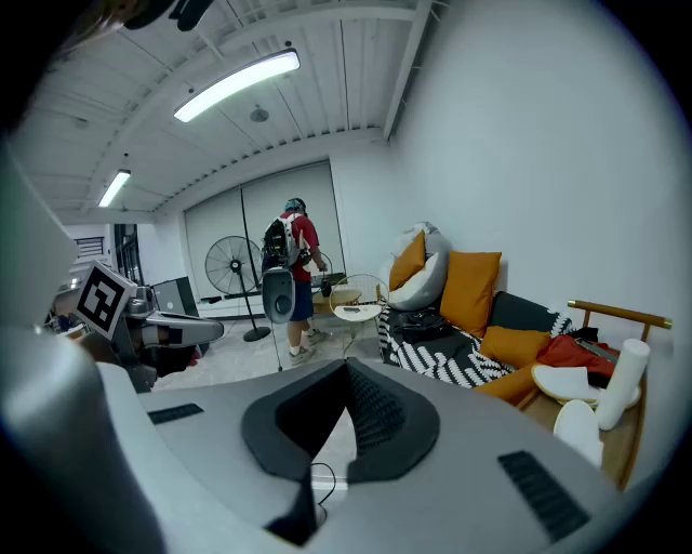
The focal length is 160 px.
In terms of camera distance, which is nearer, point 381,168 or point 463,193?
point 463,193

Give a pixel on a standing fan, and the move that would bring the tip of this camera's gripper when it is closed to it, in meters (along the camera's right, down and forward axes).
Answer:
[234,266], offset (-1.460, -0.199, 1.762)

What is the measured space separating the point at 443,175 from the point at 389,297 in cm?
120.3

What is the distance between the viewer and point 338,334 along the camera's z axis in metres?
1.917

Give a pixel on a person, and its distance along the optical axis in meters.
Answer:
[307, 234], 1.382 meters

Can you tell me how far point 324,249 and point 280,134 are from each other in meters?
1.984

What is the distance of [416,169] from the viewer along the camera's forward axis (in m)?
1.615

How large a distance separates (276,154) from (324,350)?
3.050 metres

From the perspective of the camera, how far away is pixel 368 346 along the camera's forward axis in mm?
1631

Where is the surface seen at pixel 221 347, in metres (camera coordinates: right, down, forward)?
(-1.744, 0.962, 1.828)

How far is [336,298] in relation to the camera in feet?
6.199

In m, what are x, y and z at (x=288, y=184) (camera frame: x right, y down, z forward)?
(-1.035, -1.625, 2.531)

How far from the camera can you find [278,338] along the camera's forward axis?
2.027 meters

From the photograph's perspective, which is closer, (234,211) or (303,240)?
(303,240)

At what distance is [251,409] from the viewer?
4.8cm

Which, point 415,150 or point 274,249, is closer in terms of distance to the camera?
point 274,249

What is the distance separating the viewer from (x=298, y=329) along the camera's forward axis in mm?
1416

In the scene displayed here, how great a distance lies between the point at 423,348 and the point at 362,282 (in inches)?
70.27

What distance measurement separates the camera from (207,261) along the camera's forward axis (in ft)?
5.864
